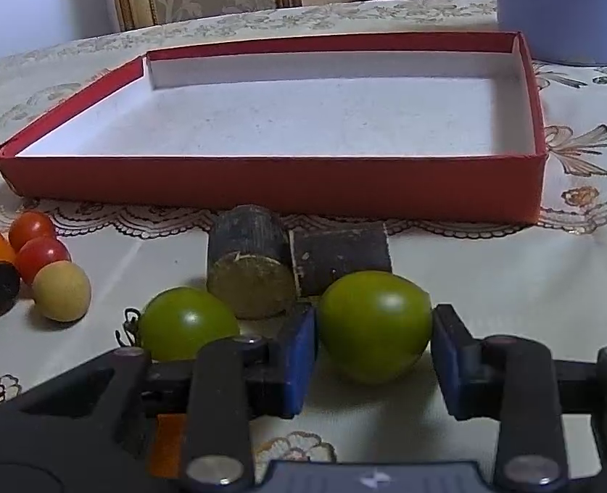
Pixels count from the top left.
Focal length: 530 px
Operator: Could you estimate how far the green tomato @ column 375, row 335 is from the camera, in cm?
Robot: 13.2 centimetres
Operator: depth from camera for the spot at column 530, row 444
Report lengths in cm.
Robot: 6.3 centimetres
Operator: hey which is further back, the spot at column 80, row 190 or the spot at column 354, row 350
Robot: the spot at column 80, row 190
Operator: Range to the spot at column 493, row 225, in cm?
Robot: 22.2 centimetres
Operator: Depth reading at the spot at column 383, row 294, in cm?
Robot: 13.5 centimetres
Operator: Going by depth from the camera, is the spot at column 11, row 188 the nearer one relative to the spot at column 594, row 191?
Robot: no
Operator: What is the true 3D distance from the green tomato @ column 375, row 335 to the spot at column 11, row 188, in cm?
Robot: 28.1 centimetres
